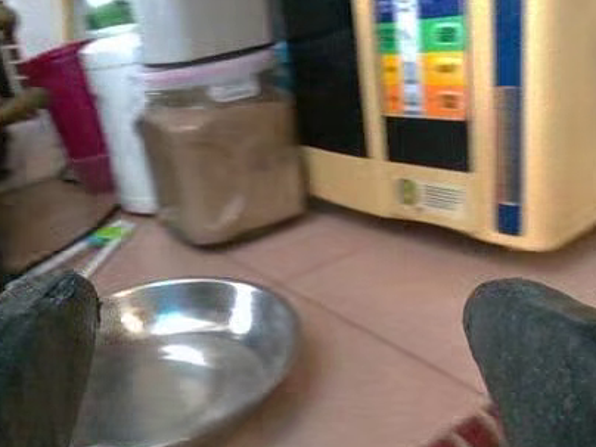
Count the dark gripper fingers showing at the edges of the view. Two fingers
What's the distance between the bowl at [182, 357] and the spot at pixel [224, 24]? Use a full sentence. A string stretched from the bowl at [182, 357] to the spot at pixel [224, 24] would measure 0.261 m.
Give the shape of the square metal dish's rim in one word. Round
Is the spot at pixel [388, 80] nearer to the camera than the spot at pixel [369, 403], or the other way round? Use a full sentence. The spot at pixel [369, 403] and the spot at pixel [388, 80] differ in depth, and the closer of them is the spot at pixel [369, 403].
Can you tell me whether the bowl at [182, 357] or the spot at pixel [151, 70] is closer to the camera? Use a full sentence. The nearer to the camera, of the bowl at [182, 357] and the spot at pixel [151, 70], is the bowl at [182, 357].
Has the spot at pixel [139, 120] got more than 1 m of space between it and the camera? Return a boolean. False
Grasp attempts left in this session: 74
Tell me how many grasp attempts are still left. There are 74 grasp attempts left in this session.
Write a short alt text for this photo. A shiny metal dish sits on a tiled surface near a clear jar and a cream-coloured appliance.
